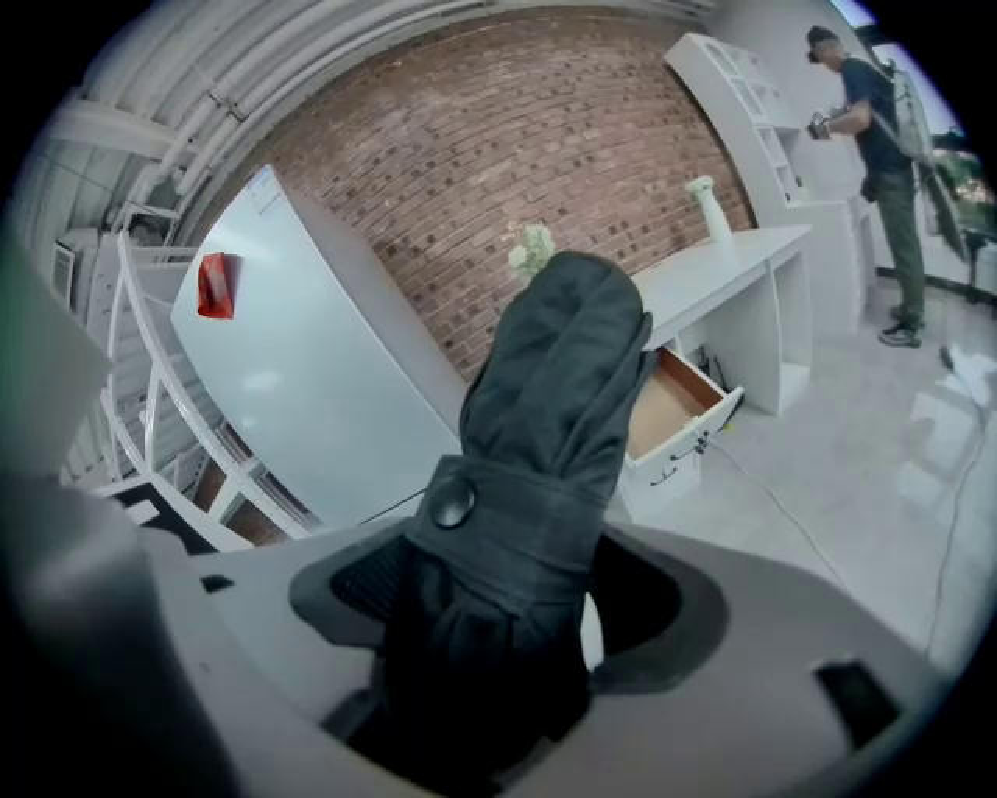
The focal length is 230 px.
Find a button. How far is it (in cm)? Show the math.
Pixel: (452, 502)
Edge pixels: (451, 474), (451, 527)
Span in pixels = 527 − 474 = 53 px
Actual span ≈ 2.0 cm
Distance from the camera = focal length × actual span ÷ span in pixels = 230 × 2.0 ÷ 53 = 8.7 cm
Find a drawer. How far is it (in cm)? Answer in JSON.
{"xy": [683, 409], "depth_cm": 55.6}
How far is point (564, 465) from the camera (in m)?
0.085
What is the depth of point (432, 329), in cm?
99.5
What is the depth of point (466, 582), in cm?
7.3
